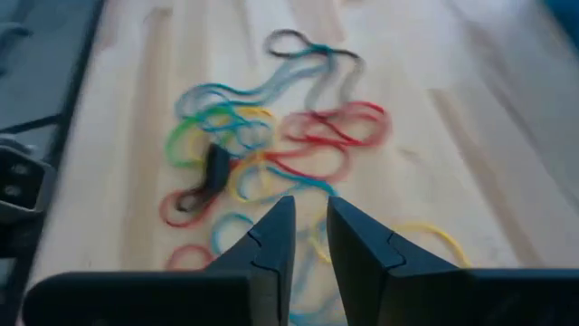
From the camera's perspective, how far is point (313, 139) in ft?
0.739

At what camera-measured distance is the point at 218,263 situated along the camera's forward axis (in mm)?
62

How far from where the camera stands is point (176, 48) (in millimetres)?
314

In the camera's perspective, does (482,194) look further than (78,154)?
No

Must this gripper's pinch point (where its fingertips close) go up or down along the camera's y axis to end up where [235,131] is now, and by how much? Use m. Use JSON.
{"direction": "up", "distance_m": 0.043}

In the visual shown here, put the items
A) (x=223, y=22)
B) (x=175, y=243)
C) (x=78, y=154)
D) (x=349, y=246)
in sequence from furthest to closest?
1. (x=223, y=22)
2. (x=78, y=154)
3. (x=175, y=243)
4. (x=349, y=246)

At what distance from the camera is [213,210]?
0.211 m

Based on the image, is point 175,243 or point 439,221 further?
point 175,243

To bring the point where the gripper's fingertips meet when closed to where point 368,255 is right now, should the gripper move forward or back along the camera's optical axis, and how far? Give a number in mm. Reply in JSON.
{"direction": "back", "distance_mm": 41}

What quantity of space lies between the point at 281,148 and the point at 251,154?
23mm

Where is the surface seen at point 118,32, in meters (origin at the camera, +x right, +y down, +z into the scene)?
(-0.204, -0.156, 0.353)

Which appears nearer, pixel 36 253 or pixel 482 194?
pixel 482 194

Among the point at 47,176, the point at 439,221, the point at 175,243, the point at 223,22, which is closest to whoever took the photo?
the point at 439,221

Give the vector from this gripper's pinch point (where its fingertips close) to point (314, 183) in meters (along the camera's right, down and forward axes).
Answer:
(0.008, -0.003, 0.098)

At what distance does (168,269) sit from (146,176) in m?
0.081

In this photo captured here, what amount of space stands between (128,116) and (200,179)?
4.42 inches

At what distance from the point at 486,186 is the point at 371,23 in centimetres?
17.8

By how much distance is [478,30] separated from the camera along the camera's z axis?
24.9 cm

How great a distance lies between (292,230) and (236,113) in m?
0.185

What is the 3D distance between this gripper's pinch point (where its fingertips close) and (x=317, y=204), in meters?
0.092

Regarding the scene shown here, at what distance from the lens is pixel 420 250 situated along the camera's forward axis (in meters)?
0.068

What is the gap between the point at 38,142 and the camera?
0.280m

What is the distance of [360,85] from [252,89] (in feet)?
0.305

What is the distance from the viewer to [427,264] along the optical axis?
61mm

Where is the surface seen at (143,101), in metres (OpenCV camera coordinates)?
(-0.138, -0.057, 0.282)

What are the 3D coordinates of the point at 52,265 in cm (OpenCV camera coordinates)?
(-17.3, 7.6, 21.4)

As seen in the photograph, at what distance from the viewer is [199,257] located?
7.74 inches
